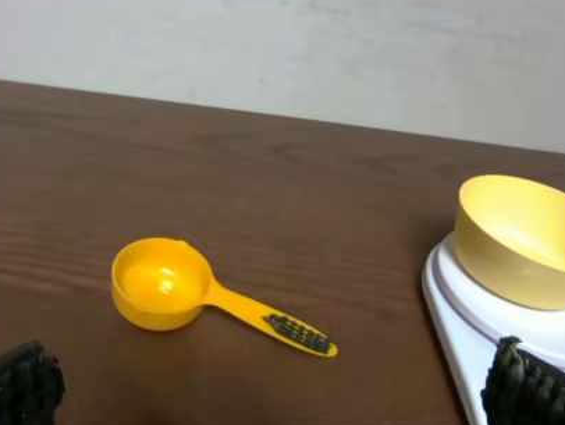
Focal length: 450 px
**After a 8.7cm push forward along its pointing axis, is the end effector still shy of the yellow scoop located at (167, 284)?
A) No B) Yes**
B

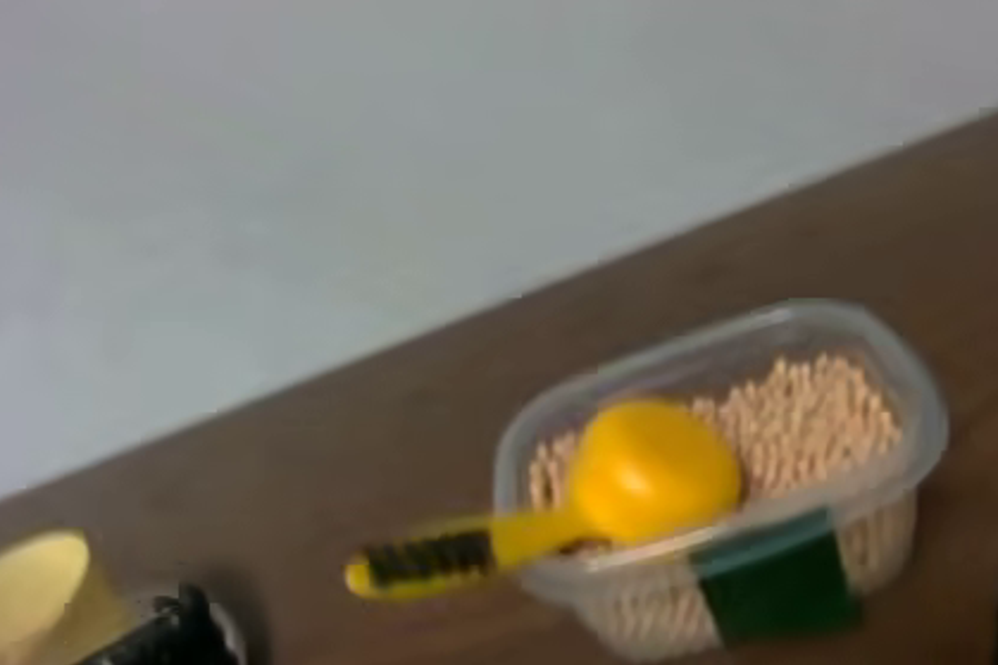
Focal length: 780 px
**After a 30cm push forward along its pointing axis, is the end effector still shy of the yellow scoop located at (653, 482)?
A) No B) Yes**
A

